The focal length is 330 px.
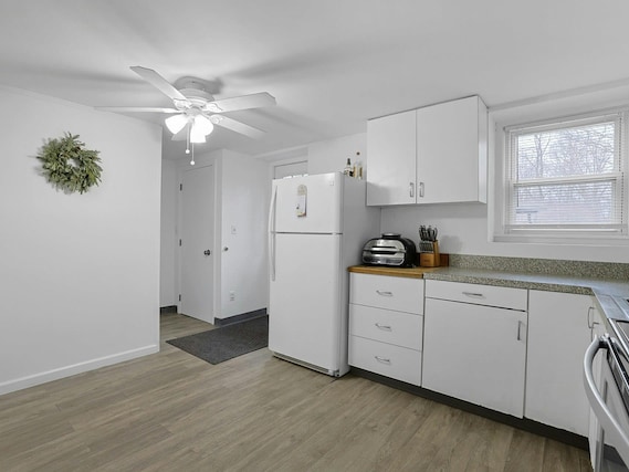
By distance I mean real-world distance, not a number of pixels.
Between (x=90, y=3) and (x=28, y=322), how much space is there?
7.34 ft

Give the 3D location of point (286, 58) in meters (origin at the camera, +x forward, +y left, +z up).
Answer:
(1.92, 0.16, 1.04)

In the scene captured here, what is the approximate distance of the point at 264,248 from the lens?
4700 millimetres

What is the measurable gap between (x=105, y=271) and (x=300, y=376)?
1.89m

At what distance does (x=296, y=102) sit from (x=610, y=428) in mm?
2497

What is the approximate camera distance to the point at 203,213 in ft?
14.3

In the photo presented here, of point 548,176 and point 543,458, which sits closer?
point 543,458

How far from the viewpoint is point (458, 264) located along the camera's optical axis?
9.26 ft

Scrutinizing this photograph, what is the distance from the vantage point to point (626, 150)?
7.74 ft

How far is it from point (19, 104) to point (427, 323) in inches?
130

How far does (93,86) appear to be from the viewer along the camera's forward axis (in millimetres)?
2288

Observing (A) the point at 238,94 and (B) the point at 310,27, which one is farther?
(A) the point at 238,94

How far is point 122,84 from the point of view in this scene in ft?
7.38

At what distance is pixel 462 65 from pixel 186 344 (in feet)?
11.1

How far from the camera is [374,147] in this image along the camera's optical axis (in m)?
2.92

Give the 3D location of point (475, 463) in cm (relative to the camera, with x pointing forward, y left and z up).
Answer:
(170, -83, -117)

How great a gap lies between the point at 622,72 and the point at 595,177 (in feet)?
2.37

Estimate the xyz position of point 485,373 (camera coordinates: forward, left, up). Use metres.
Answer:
(2.09, -1.08, -0.86)

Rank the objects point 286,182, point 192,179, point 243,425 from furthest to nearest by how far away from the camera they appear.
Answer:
point 192,179 > point 286,182 > point 243,425

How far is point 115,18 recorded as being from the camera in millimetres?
1555

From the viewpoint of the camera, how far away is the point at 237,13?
5.03 feet

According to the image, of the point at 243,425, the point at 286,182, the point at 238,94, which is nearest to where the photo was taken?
the point at 243,425

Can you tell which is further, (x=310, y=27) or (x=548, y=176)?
(x=548, y=176)
